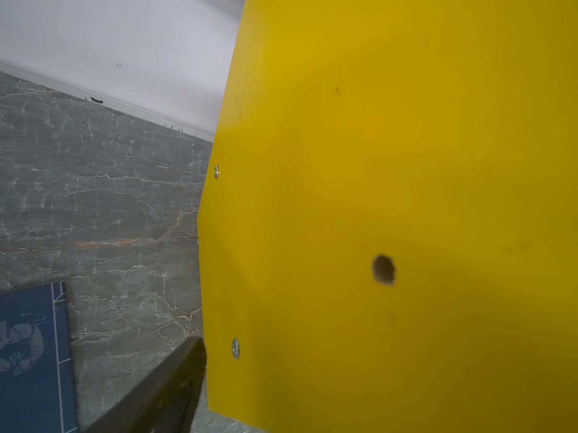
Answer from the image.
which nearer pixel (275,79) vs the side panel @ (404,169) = the side panel @ (404,169)
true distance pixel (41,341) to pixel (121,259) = 0.084 m
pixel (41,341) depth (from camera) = 0.219 m
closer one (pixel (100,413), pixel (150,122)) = pixel (100,413)
